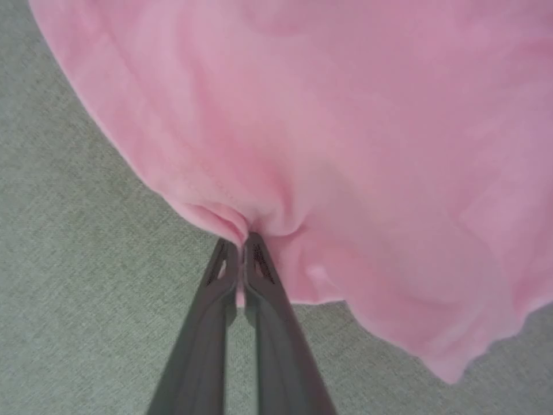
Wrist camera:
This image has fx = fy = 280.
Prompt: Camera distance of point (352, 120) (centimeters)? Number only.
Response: 10.2

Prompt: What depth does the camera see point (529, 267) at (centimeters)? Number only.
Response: 10.9

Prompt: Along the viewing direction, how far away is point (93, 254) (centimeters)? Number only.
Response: 11.7

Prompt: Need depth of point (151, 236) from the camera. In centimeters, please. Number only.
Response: 11.6

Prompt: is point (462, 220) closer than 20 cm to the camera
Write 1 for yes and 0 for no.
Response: 1

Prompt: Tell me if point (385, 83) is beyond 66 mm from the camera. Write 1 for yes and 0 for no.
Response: 1

